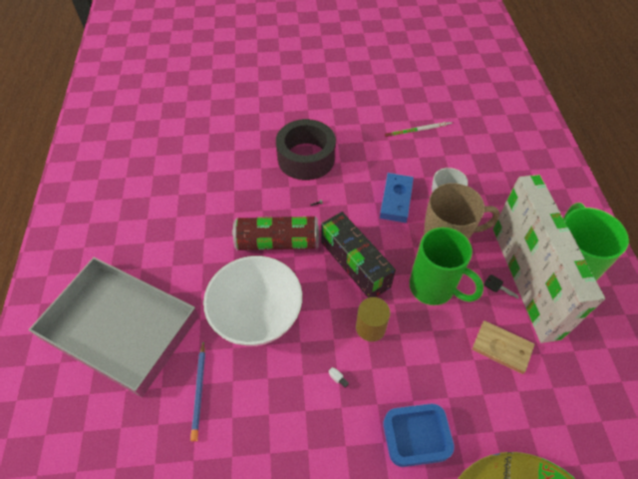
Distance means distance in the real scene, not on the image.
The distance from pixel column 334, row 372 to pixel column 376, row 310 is 10.3 cm.
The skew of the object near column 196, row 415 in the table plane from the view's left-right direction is 88 degrees.
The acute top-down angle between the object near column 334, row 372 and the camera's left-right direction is 45 degrees.
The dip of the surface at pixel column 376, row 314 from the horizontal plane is 0 degrees.
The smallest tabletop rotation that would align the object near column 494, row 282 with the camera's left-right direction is 39 degrees.
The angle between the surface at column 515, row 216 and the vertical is 0 degrees.
